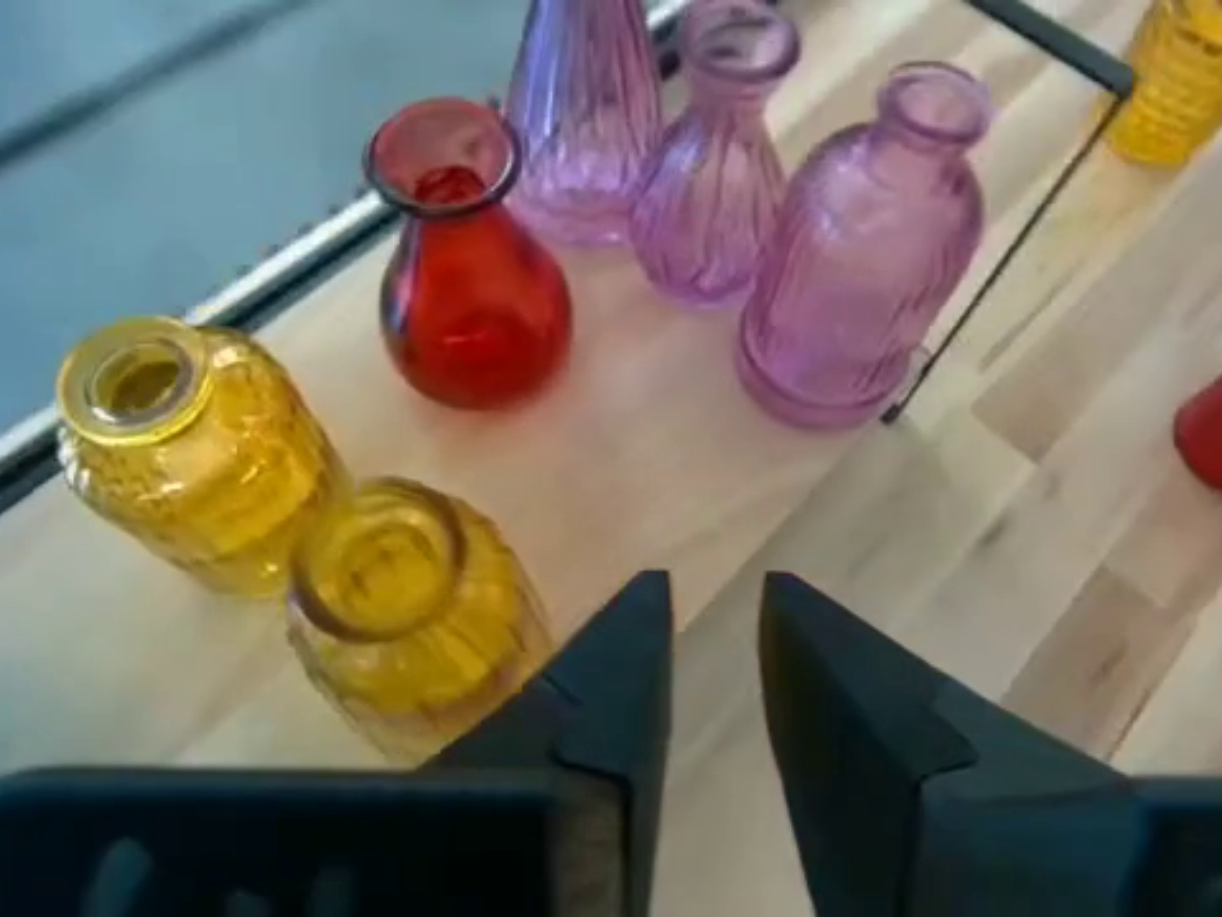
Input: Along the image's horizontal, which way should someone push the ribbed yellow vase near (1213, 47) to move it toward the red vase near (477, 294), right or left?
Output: left
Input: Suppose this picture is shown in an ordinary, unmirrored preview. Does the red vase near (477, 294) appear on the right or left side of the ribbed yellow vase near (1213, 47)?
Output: left
